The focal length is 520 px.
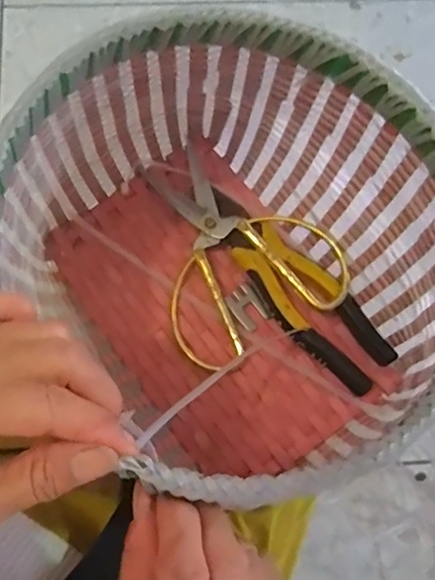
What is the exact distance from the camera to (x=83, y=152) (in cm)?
36.4

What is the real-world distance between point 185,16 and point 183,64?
4.6 cm

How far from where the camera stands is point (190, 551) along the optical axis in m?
0.193

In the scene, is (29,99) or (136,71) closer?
(29,99)

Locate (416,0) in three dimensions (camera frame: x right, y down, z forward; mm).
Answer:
(390, -569, 1121)

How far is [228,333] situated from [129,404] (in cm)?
9.1

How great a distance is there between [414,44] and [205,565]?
45.10 inches

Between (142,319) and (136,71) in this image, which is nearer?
(136,71)

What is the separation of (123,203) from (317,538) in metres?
0.605

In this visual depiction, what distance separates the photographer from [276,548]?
375 millimetres

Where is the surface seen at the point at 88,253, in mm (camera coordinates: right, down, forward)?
(-105, -29, 417)

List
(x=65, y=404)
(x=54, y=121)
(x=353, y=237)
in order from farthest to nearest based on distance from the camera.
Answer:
1. (x=353, y=237)
2. (x=54, y=121)
3. (x=65, y=404)

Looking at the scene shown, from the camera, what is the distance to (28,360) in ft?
0.643

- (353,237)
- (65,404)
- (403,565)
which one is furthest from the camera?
(403,565)

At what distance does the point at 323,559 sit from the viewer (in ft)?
2.475

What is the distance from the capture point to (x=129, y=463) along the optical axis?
211mm

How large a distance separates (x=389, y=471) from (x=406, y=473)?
26 millimetres

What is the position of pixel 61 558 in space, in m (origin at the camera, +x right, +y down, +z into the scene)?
(-0.101, 0.175, 0.318)

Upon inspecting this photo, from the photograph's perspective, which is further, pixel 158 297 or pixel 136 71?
pixel 158 297

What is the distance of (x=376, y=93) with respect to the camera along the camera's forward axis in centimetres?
27.5

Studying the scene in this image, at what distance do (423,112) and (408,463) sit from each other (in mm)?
686

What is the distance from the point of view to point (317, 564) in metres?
0.754

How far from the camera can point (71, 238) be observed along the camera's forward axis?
0.417 meters
